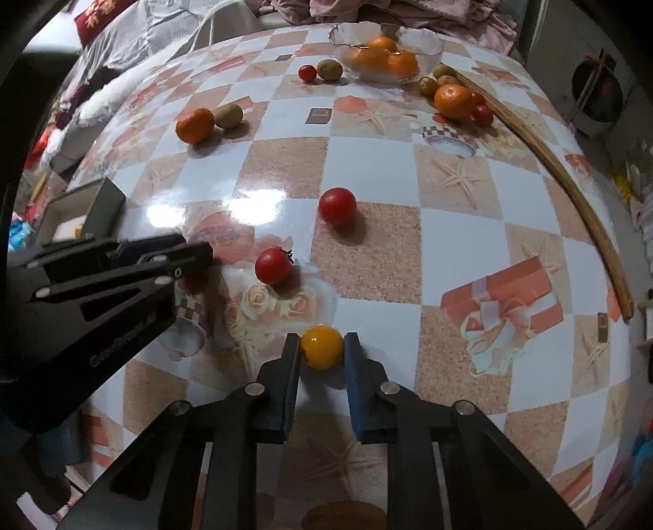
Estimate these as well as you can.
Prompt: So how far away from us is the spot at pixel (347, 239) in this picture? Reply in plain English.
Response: Estimated at 14.8 cm.

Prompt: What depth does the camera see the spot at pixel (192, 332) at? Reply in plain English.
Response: The spot at pixel (192, 332) sits about 14.3 cm away.

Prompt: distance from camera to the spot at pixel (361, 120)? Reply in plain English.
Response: Depth: 18.0 cm.

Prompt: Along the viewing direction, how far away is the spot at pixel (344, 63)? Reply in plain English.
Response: Looks like 18.9 cm.

